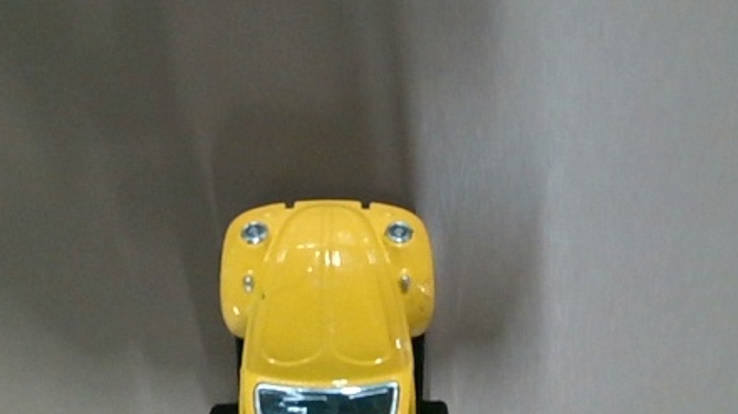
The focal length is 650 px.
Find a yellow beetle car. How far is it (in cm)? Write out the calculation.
Location: (326, 279)
Edges: (240, 398), (416, 398)
Size in pixels = 416 - 240 = 176 px
True size: about 3.5 cm
Depth = focal length * true size / size in pixels = 650 * 3.5 / 176 = 12.9 cm
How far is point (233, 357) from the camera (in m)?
0.164
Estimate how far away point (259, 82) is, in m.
0.147
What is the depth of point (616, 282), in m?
0.160
